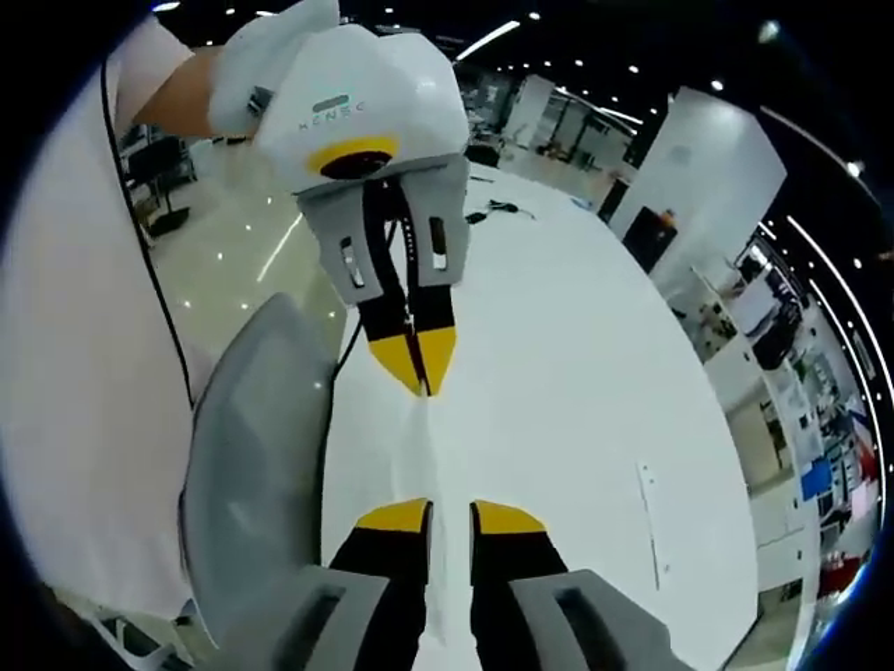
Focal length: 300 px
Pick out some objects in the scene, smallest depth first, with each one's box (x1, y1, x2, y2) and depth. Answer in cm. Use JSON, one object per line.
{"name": "gray plastic chair", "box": [182, 294, 335, 644], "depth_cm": 25.3}
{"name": "black cable", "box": [467, 200, 536, 225], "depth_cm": 101.1}
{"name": "black office chair", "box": [465, 145, 500, 168], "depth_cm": 403.5}

